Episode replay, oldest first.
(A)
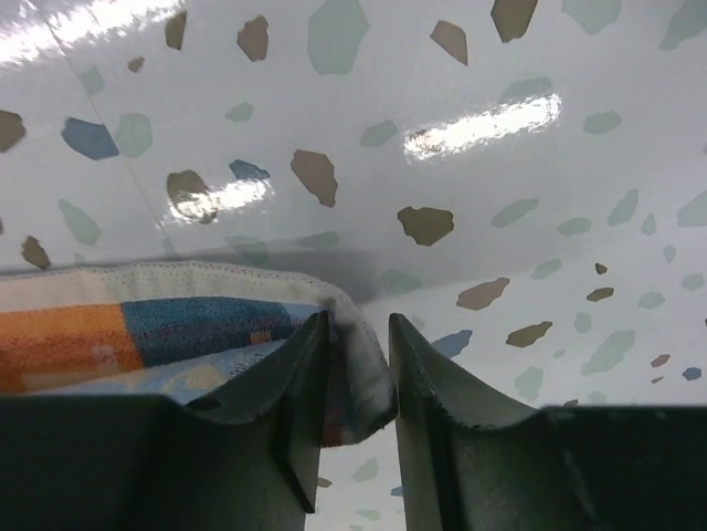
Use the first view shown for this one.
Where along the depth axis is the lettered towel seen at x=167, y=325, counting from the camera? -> 6.2 inches
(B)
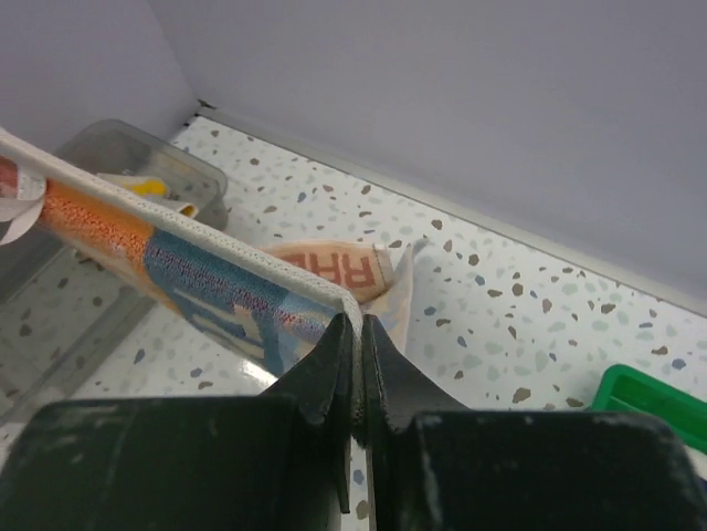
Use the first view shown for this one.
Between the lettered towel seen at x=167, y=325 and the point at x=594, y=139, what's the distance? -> 6.2 inches
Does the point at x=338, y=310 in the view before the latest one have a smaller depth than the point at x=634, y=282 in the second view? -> yes
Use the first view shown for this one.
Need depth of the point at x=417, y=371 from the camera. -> 3.7 inches
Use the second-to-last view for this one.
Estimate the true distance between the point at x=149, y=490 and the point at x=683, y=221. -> 7.2 inches
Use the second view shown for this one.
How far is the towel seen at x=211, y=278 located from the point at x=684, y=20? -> 16.2 inches
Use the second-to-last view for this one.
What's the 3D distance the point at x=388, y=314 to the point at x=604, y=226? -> 3.3 inches
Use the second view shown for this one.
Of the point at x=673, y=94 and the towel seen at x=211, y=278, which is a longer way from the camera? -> the point at x=673, y=94
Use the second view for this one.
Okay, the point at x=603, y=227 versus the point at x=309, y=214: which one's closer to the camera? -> the point at x=603, y=227
